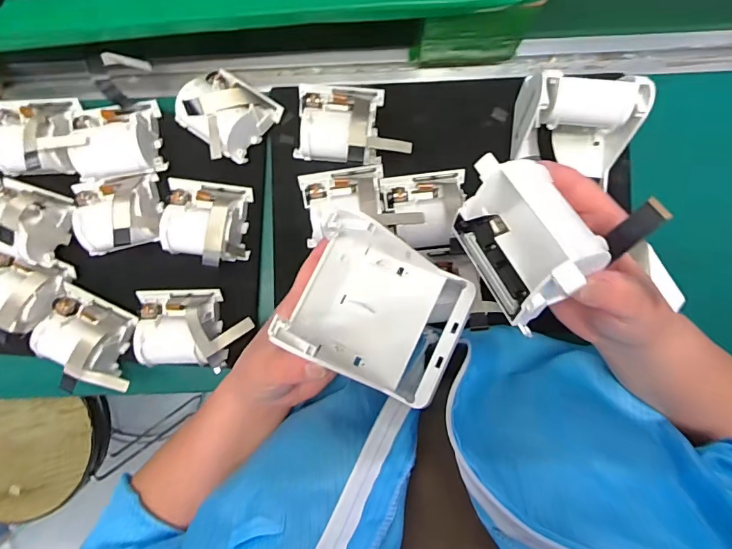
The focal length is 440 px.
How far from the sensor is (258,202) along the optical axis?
0.441 m

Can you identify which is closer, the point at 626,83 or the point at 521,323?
the point at 521,323

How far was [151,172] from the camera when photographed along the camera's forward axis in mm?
426

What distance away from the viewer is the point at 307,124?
0.392 m

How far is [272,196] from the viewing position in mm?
447

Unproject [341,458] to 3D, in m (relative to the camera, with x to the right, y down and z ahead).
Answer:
(-0.016, 0.120, 0.289)

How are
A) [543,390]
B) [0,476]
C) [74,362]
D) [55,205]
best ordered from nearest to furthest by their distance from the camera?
[543,390], [74,362], [55,205], [0,476]

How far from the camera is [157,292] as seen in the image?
434mm

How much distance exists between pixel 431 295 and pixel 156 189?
30.0cm

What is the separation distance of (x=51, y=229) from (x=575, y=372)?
0.481 meters

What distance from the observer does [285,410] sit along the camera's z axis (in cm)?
34.3

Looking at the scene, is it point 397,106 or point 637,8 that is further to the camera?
point 637,8

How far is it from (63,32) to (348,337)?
0.343 m

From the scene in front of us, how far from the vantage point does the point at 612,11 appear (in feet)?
4.008

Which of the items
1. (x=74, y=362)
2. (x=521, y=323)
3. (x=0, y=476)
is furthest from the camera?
(x=0, y=476)

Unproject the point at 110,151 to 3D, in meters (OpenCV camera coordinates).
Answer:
(-0.230, -0.111, 0.399)

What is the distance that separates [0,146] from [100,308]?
0.174 meters

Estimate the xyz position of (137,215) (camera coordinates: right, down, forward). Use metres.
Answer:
(-0.204, -0.053, 0.396)

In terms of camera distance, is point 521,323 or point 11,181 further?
point 11,181

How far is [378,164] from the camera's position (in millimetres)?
423

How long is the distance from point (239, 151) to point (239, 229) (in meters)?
0.074

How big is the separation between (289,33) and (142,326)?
1.212 ft

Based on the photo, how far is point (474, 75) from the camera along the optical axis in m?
0.435
